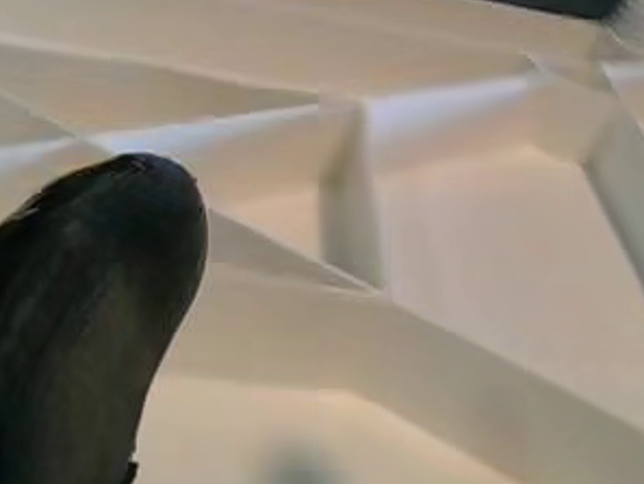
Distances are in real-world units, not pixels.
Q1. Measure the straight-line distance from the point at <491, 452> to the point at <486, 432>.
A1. 0.5 cm.

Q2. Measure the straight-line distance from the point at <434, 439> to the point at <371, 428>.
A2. 1.6 cm.

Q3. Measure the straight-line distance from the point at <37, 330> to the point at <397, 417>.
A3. 17.2 cm.

